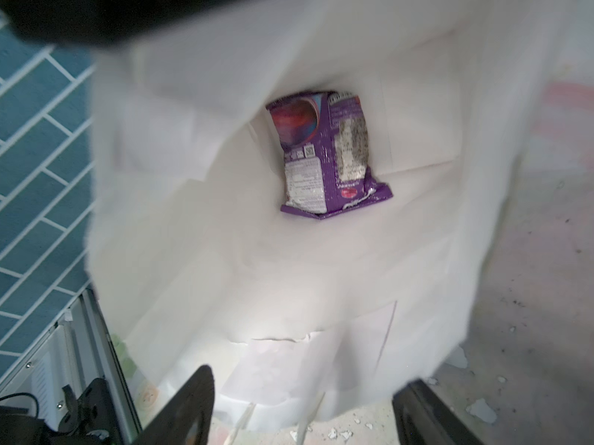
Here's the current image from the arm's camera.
pre-approach fingertip alignment for the purple snack packet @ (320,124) (cm; use signs: + is right and down): +2.8, -6.3
